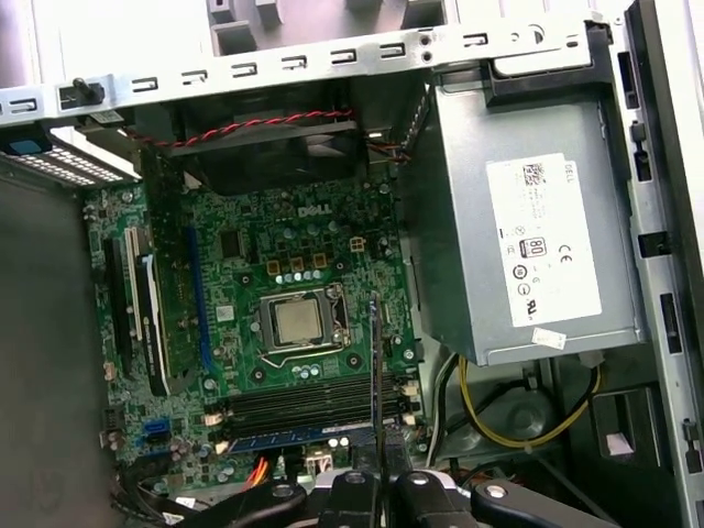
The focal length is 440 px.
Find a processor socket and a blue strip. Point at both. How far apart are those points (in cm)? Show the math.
Processor socket: pixel (304, 321), depth ≈ 33.6 cm
Blue strip: pixel (206, 354), depth ≈ 32.6 cm
Offset in the image plane ≈ 7.6 cm
Depth offset = 33.6 - 32.6 = 1.0 cm
Distance = sqrt(offset in the image plane^2 + depth offset^2) = sqrt(7.6^2 + 1.0^2) = 7.7 cm
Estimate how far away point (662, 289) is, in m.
0.19
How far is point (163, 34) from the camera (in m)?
0.36
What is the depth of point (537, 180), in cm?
20.5
